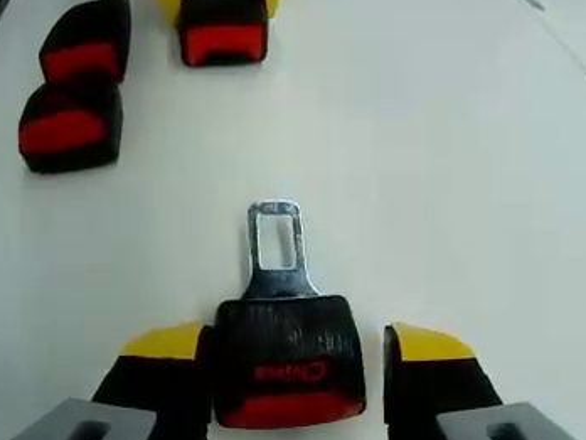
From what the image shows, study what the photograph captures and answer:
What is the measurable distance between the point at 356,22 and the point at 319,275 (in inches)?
7.78

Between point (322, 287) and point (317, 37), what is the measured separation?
0.569 ft

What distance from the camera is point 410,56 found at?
23.5 centimetres

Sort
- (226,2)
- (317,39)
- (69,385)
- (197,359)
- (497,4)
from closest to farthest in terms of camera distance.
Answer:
(197,359)
(69,385)
(226,2)
(317,39)
(497,4)

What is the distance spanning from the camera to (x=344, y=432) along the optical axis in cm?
12.7

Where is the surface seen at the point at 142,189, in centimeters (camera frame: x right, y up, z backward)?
(-7.3, 1.3, -16.1)

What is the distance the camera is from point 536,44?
0.280m

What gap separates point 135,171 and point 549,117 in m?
0.316

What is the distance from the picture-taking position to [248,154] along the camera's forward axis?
0.587ft

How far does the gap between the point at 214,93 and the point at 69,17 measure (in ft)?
0.347

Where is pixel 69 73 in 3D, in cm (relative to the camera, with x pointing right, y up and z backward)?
(-12.3, 7.7, -15.6)

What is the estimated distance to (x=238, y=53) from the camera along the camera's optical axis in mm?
190

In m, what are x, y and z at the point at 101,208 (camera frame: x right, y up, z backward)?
(-0.091, 0.004, -0.153)

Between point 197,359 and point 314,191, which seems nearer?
point 197,359

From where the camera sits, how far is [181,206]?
16.1cm

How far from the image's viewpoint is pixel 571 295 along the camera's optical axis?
0.173 metres

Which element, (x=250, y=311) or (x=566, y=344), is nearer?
(x=250, y=311)

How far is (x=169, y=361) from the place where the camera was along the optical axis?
0.281ft

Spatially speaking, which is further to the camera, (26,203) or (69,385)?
(26,203)

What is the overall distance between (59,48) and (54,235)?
3.94 inches

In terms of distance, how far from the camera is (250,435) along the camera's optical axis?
0.122 metres

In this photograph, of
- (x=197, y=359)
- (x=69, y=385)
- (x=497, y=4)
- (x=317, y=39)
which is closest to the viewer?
(x=197, y=359)

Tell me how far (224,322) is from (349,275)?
6.3cm
